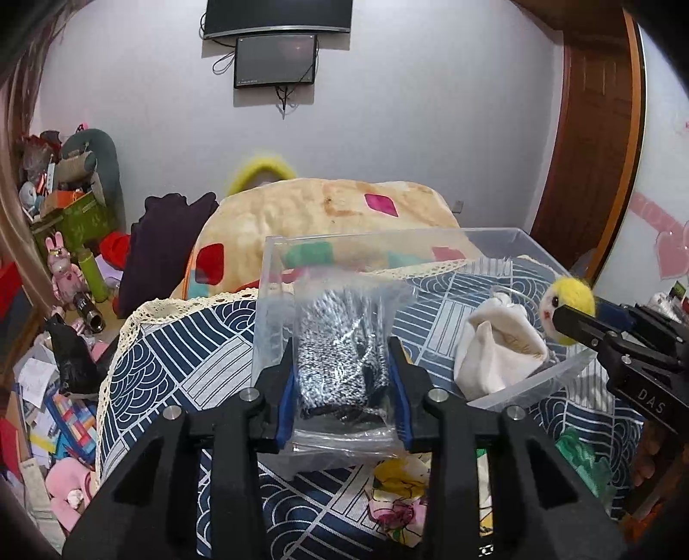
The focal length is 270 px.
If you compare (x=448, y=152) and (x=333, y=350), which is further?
(x=448, y=152)

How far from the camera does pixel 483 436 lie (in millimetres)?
62

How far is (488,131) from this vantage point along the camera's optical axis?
55.57 inches

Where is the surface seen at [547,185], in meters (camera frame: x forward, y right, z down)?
(1.641, 1.711, -0.790)

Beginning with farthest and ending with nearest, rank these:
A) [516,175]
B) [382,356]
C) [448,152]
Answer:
1. [516,175]
2. [448,152]
3. [382,356]

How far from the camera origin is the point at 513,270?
257 mm

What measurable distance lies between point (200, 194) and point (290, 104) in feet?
2.301

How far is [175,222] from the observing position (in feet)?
1.835

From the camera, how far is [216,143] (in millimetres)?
1156

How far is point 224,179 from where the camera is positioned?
128.9 cm

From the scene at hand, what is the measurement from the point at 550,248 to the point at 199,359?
2415 mm

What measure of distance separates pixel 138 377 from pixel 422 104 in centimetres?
166.9

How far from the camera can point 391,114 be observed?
1.266 meters

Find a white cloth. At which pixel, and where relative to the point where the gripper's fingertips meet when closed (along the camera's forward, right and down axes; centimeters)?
(495,349), offset (2.2, 10.1, 1.3)

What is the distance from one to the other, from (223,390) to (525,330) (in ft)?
0.730

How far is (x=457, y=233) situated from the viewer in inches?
9.20

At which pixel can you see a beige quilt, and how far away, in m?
[336,211], 0.625 m

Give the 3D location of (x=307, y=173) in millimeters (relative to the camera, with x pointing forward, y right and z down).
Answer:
(1389, -208, -586)

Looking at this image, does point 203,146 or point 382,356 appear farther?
point 203,146

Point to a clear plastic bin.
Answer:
(387, 241)
